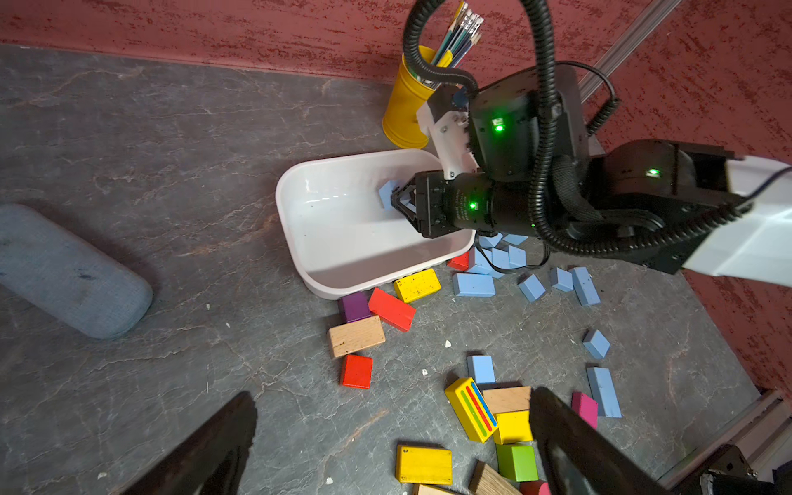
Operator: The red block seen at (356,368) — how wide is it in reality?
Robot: 3.2 cm
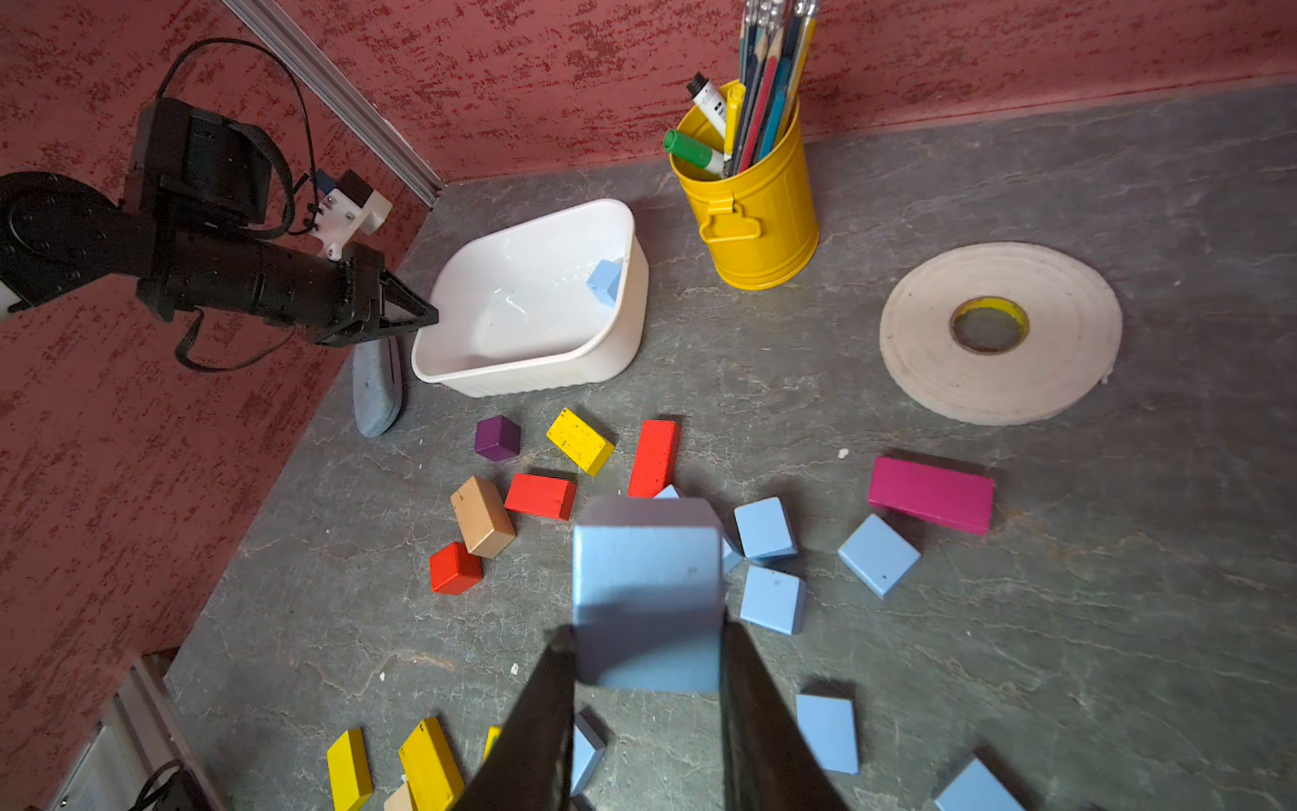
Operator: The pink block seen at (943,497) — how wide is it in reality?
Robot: 3.0 cm
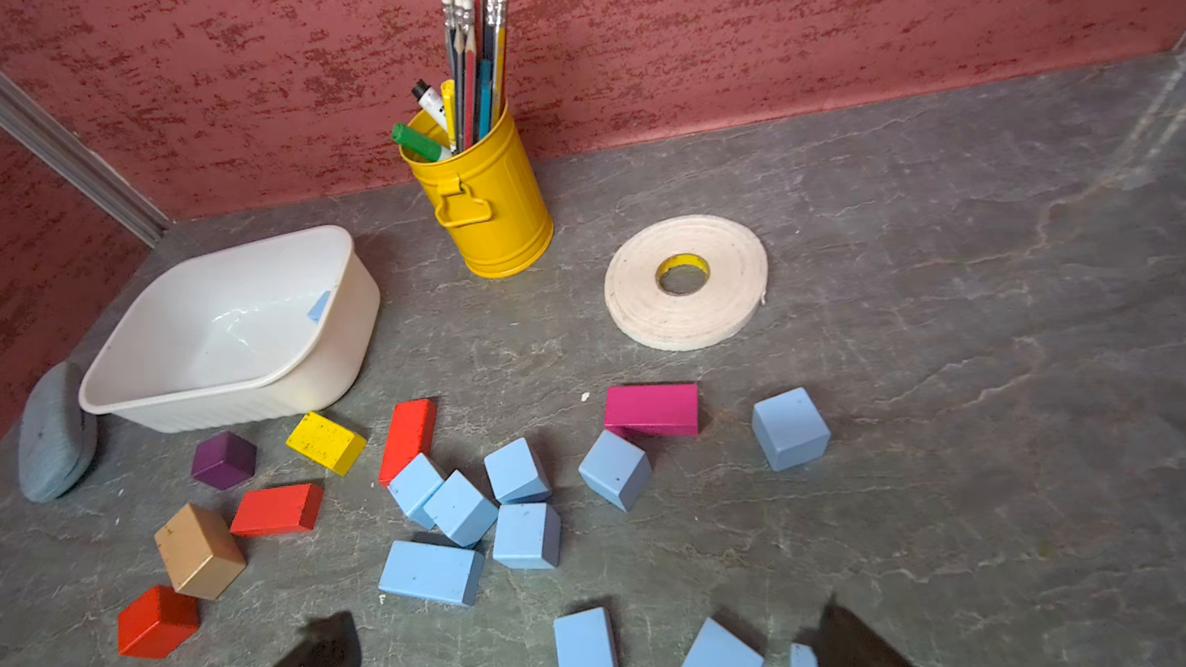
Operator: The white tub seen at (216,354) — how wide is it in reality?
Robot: 25.8 cm
